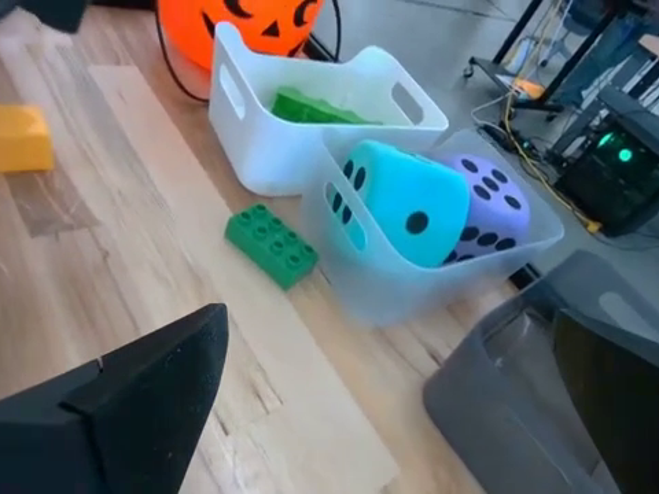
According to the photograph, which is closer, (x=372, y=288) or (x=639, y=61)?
(x=372, y=288)

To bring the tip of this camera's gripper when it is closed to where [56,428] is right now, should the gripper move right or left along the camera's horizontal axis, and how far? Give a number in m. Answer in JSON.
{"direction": "left", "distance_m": 0.049}

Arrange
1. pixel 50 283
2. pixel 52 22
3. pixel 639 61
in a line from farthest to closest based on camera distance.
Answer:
pixel 639 61 → pixel 50 283 → pixel 52 22

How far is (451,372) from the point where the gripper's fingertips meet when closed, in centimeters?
18.6

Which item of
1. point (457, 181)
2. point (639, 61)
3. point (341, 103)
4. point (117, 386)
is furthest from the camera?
point (639, 61)

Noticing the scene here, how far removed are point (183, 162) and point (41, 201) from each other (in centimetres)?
10.7

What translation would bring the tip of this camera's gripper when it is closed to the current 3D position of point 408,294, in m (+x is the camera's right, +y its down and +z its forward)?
(0.037, 0.013, 0.186)

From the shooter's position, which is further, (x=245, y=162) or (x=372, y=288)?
(x=245, y=162)

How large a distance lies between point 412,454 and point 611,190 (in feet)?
8.85

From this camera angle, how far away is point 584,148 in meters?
2.59

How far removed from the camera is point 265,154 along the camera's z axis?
1.128 feet

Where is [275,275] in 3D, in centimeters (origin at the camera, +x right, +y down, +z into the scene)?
(-3.8, 2.0, 32.3)

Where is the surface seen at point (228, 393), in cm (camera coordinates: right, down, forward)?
(-5.8, 8.5, 26.1)

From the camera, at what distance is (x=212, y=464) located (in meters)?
0.23

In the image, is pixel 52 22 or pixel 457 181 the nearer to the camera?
pixel 52 22

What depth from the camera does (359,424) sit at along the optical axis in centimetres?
27.7

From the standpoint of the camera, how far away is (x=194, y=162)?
377 millimetres

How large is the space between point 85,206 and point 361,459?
24.4 cm

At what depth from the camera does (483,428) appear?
26.0 centimetres

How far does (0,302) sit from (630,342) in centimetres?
28.9

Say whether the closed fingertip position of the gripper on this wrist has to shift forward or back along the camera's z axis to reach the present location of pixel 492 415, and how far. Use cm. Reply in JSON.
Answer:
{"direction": "forward", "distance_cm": 14.3}

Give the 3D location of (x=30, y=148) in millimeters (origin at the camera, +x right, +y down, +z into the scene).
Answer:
(-193, -64, 297)

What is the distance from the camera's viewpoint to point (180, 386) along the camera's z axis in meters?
0.08

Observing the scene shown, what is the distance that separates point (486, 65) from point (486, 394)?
3434mm

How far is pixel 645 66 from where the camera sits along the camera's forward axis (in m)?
2.61

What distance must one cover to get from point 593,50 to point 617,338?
353.6 centimetres

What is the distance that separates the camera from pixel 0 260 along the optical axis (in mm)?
264
